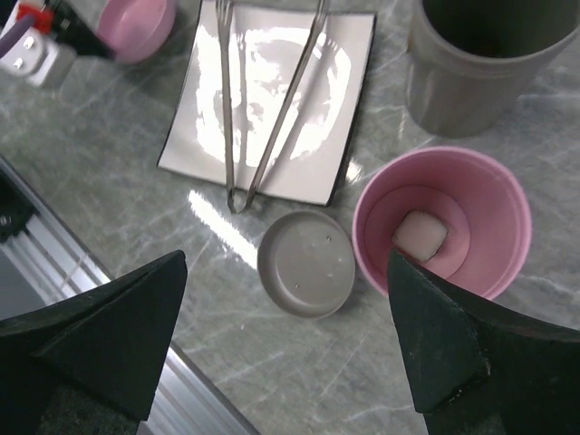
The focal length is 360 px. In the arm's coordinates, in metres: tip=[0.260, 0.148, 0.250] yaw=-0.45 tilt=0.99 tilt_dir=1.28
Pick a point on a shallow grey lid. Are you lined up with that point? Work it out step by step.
Shallow grey lid: pixel (306, 264)
Going straight down, the gripper lands at: (346, 254)
Error right in the picture ≈ -0.044 m
Error up in the picture ≈ -0.010 m
Picture right, in the arm's axes = (cos(yaw), sin(yaw)) = (cos(-0.45), sin(-0.45)) = (0.900, -0.435)
Picture up, in the arm's axes = (-sin(yaw), cos(yaw)) = (0.435, 0.900)
Move = error right × picture right + error up × picture up = -0.044 × (0.900, -0.435) + (-0.010) × (0.435, 0.900) = (-0.044, 0.010) m
New position = tip + move = (0.260, 0.148) + (-0.044, 0.010) = (0.216, 0.158) m
Distance to move = √((-0.044)² + 0.010²) = 0.045 m
Lined up (within 0.02 m)? 0.045 ≥ 0.02, so no
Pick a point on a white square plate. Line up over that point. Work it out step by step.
White square plate: pixel (357, 55)
Going straight down, the gripper lands at: (346, 254)
Error right in the picture ≈ 0.016 m
Error up in the picture ≈ 0.213 m
Picture right, in the arm's axes = (cos(yaw), sin(yaw)) = (cos(-0.45), sin(-0.45)) = (0.900, -0.435)
Picture up, in the arm's axes = (-sin(yaw), cos(yaw)) = (0.435, 0.900)
Move = error right × picture right + error up × picture up = 0.016 × (0.900, -0.435) + 0.213 × (0.435, 0.900) = (0.107, 0.185) m
New position = tip + move = (0.260, 0.148) + (0.107, 0.185) = (0.367, 0.333) m
Distance to move = √(0.107² + 0.185²) = 0.214 m
Already lined up (within 0.02 m)? 0.214 ≥ 0.02, so no
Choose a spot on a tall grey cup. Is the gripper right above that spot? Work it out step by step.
Tall grey cup: pixel (479, 63)
Going straight down, the gripper lands at: (346, 254)
Error right in the picture ≈ 0.101 m
Error up in the picture ≈ 0.121 m
Picture right, in the arm's axes = (cos(yaw), sin(yaw)) = (cos(-0.45), sin(-0.45)) = (0.900, -0.435)
Picture up, in the arm's axes = (-sin(yaw), cos(yaw)) = (0.435, 0.900)
Move = error right × picture right + error up × picture up = 0.101 × (0.900, -0.435) + 0.121 × (0.435, 0.900) = (0.144, 0.065) m
New position = tip + move = (0.260, 0.148) + (0.144, 0.065) = (0.404, 0.213) m
Distance to move = √(0.144² + 0.065²) = 0.158 m
Lined up (within 0.02 m)? 0.158 ≥ 0.02, so no
